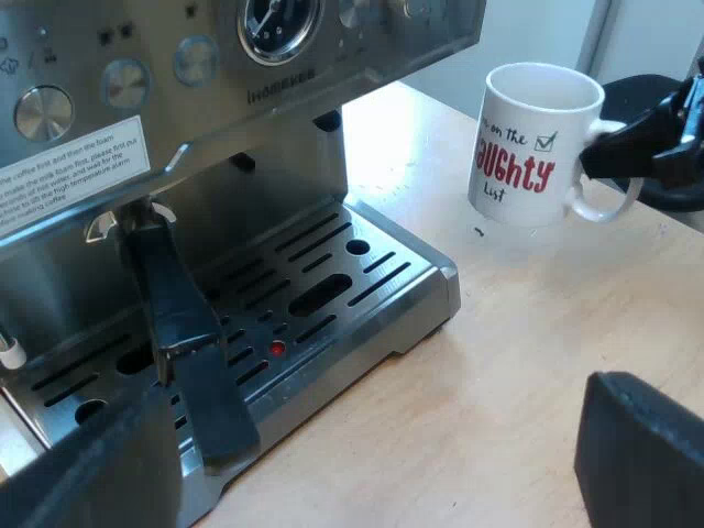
Operator: Which one is less deep in the scene, the mug or the spot at pixel (682, 473)?
Robot: The spot at pixel (682, 473) is closer to the camera.
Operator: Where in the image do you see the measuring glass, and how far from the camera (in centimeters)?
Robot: No measuring glass in view, so I can't say.
Operator: Less than 66 centimetres between the lens and the spot at pixel (171, 288)?
Robot: Yep.
Operator: gauge visible?
Robot: Yep.
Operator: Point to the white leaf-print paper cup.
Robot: I don't see any white leaf-print paper cup in this image.
Operator: Does this frame include the tray?
Robot: Yep.
